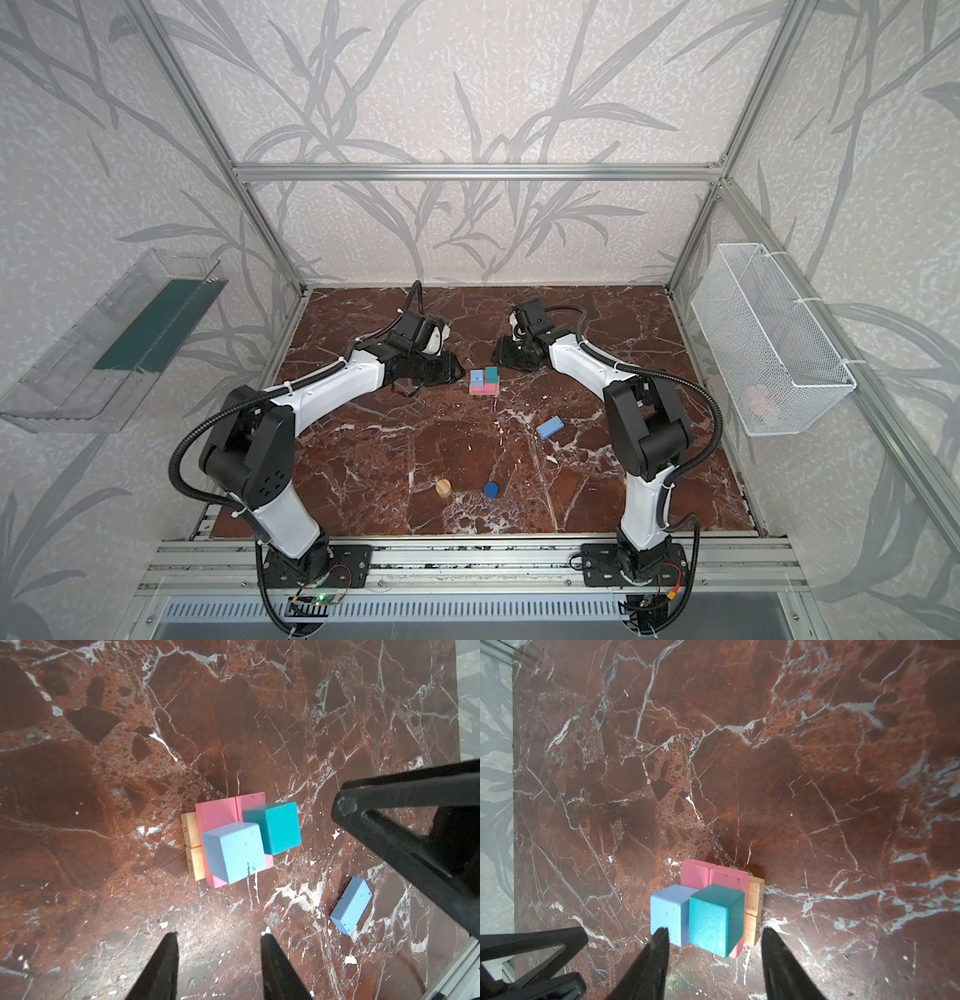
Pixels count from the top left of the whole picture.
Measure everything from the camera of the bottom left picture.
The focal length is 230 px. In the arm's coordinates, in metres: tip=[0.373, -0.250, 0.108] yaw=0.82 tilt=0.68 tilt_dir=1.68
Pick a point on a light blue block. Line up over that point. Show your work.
Light blue block: pixel (233, 852)
Where the gripper would land: (163, 891)
Gap right in the image ~ 0.027 m
Gap up in the image ~ 0.033 m
Image right, in the arm's axes = (cos(yaw), sin(yaw)) = (cos(0.82), sin(0.82)) = (0.682, 0.731)
Image up, in the arm's axes = (-sin(yaw), cos(yaw)) = (-0.731, 0.682)
Move = gap right * image right + gap up * image up = 0.027 * (0.682, 0.731) + 0.033 * (-0.731, 0.682) = (-0.006, 0.042) m
New position = tip + move = (0.373, -0.250) + (-0.006, 0.042) = (0.367, -0.208) m
Length of the move = sqrt((-0.006)**2 + 0.042**2) = 0.042 m
Lined up already (within 0.02 m)? 0.042 >= 0.02, so no
